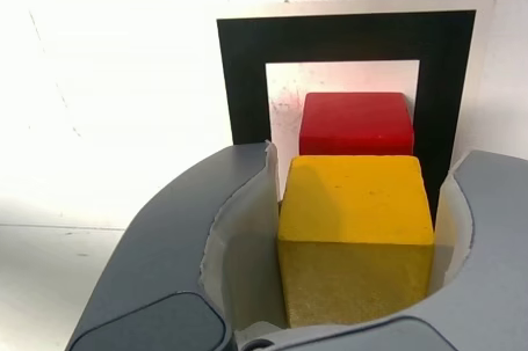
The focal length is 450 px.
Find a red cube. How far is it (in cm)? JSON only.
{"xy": [357, 123], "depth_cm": 16.5}
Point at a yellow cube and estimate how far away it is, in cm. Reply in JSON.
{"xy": [352, 236], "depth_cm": 11.2}
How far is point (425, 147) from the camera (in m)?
0.198
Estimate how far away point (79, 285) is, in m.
0.283
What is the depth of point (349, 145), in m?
0.158
